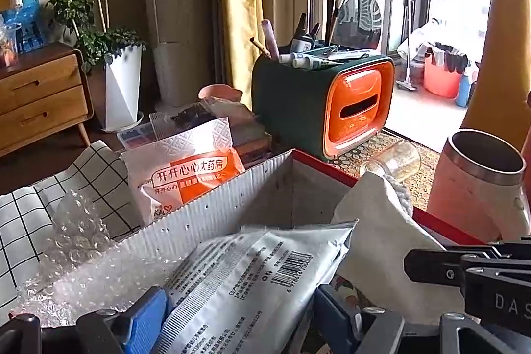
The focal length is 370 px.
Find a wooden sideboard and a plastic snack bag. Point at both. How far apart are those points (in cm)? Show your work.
Wooden sideboard: pixel (22, 104), depth ≈ 123.0 cm
Plastic snack bag: pixel (174, 170), depth ≈ 35.0 cm
Offset in the image plane ≈ 87.8 cm
Depth offset = 123.0 - 35.0 = 88.0 cm
Total distance = sqrt(offset in the image plane^2 + depth offset^2) = sqrt(87.8^2 + 88.0^2) = 124.3 cm
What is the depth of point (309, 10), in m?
1.38
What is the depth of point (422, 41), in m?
2.14
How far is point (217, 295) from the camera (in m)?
0.13
